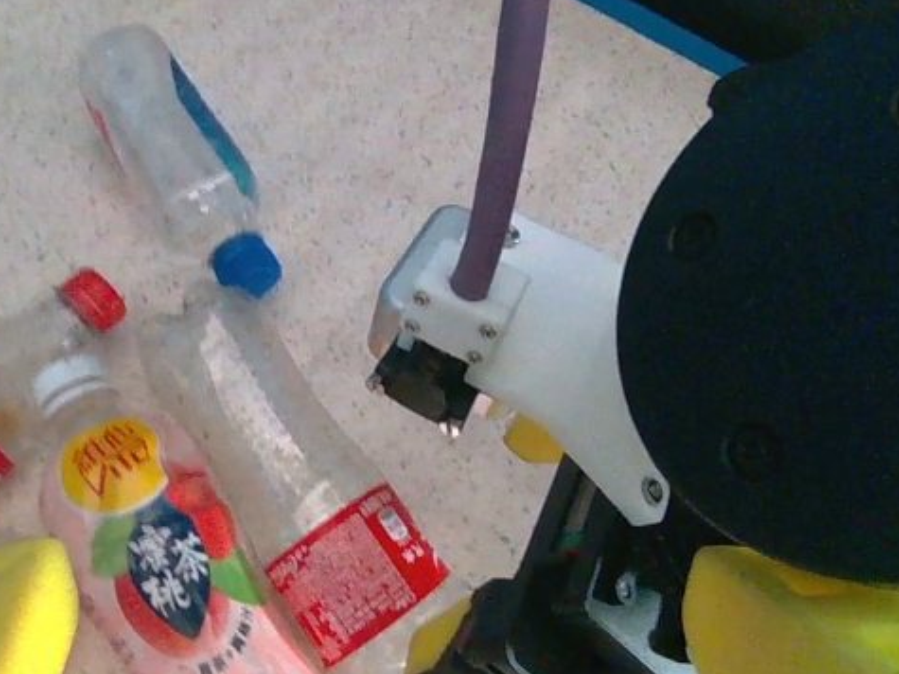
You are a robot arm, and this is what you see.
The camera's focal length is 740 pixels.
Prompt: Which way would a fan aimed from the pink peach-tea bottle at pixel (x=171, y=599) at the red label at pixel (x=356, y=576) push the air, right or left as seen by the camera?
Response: right

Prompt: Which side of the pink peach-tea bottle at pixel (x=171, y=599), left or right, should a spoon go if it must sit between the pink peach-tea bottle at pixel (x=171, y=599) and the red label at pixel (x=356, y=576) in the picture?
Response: right

